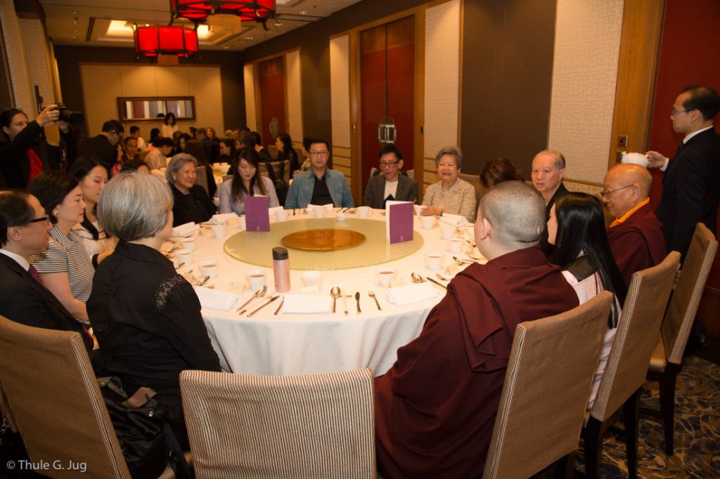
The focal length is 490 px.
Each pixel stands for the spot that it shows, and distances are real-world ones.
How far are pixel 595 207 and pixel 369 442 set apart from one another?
130cm

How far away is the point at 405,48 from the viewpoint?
6.42 metres

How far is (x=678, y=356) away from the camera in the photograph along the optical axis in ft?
6.96

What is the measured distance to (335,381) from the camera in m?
1.05

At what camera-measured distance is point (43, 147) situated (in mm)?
4074

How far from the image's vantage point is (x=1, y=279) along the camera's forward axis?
5.47 ft

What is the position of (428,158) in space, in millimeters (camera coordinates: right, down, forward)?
(876, -1038, 6211)

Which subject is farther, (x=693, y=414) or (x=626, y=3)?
(x=626, y=3)

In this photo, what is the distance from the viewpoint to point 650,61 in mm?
3566

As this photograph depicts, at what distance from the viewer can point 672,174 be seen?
120 inches

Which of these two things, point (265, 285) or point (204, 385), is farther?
point (265, 285)

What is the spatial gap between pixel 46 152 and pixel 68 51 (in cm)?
919

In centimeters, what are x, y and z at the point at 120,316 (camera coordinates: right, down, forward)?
(-76, 24, 154)

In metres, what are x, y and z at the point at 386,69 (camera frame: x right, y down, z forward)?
(0.38, -2.42, 6.93)

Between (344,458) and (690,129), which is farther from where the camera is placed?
(690,129)

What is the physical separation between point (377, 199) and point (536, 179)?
4.66ft

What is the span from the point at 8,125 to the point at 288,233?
2448 mm

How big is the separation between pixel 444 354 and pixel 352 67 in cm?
692

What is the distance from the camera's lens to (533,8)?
14.8 ft

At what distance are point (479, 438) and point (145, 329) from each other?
1.09 metres

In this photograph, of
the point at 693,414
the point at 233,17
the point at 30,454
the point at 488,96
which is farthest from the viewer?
the point at 488,96

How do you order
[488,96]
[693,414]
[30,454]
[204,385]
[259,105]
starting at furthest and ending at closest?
[259,105]
[488,96]
[693,414]
[30,454]
[204,385]

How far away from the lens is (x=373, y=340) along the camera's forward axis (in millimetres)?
1938
